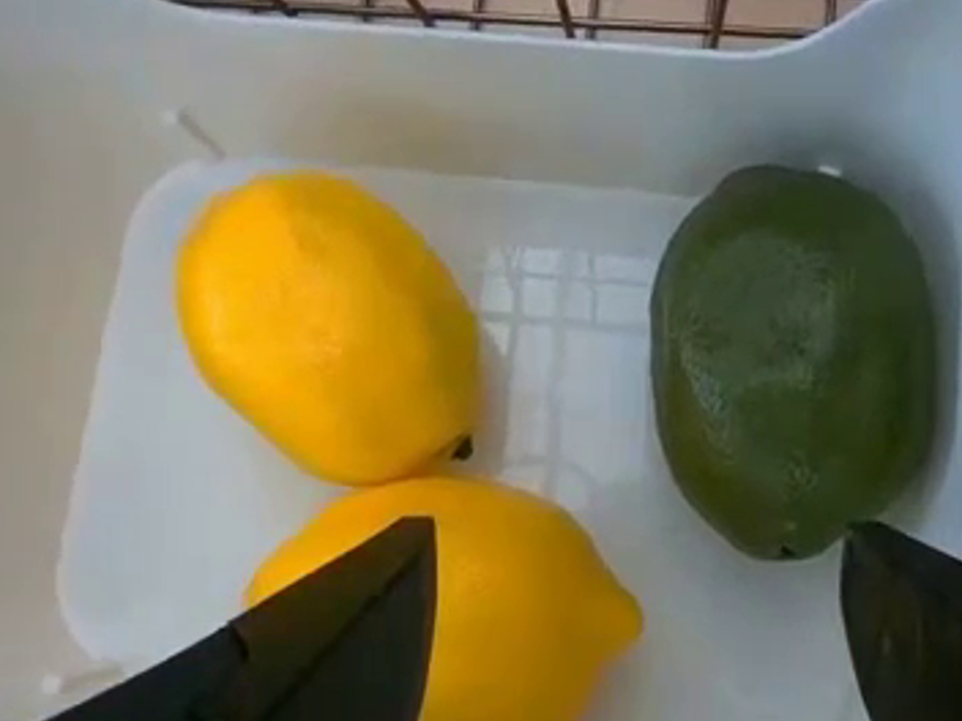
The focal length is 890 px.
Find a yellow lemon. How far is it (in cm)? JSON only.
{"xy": [326, 318], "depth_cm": 15.7}
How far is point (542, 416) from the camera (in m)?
0.197
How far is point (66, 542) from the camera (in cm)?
19.9
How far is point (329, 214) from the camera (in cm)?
16.3
